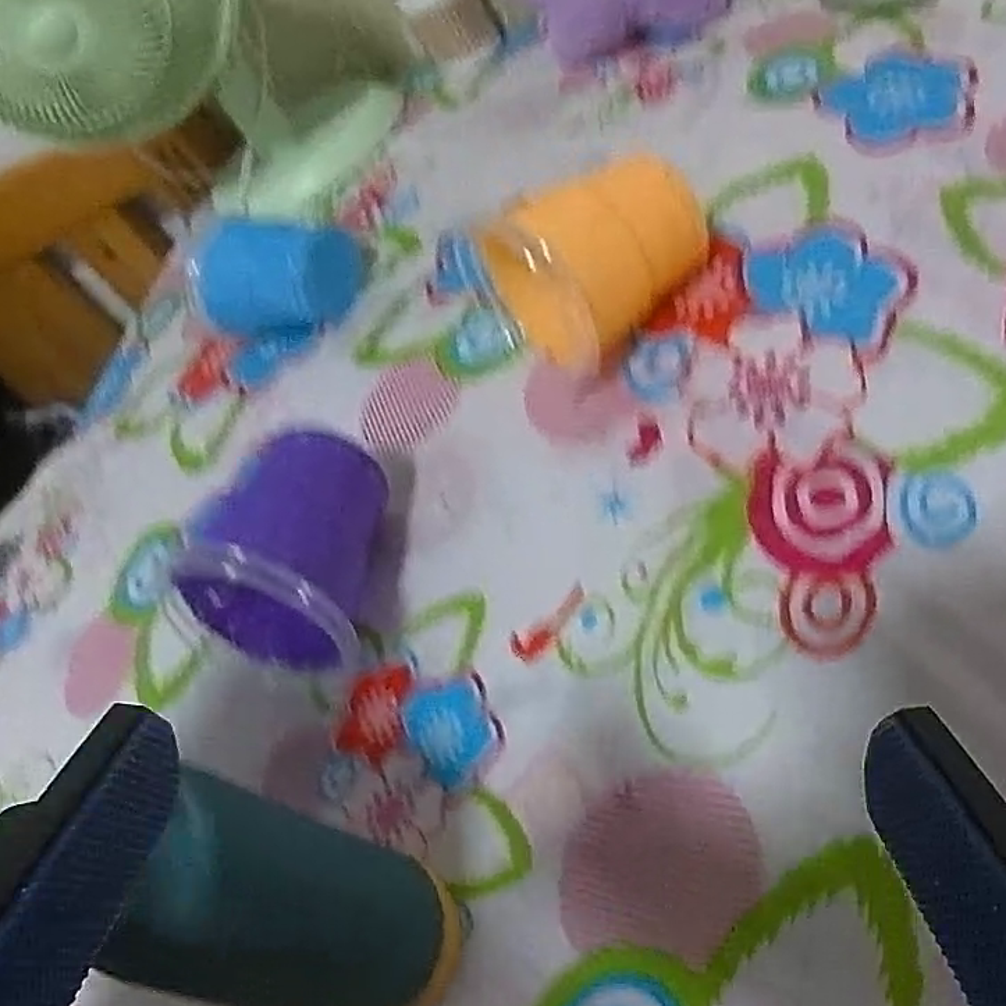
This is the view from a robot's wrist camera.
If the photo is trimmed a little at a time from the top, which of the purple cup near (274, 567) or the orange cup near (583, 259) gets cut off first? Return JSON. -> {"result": "the orange cup"}
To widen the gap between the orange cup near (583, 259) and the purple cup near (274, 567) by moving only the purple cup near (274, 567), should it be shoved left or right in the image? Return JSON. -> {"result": "left"}
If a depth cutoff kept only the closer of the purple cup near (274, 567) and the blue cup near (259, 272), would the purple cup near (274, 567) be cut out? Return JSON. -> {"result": "no"}
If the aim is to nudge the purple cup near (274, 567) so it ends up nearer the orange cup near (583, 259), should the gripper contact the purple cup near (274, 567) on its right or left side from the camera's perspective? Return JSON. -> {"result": "left"}
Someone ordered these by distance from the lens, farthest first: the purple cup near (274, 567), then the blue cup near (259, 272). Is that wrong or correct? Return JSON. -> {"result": "wrong"}
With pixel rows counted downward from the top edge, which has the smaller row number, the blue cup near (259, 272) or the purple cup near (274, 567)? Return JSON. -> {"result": "the blue cup"}
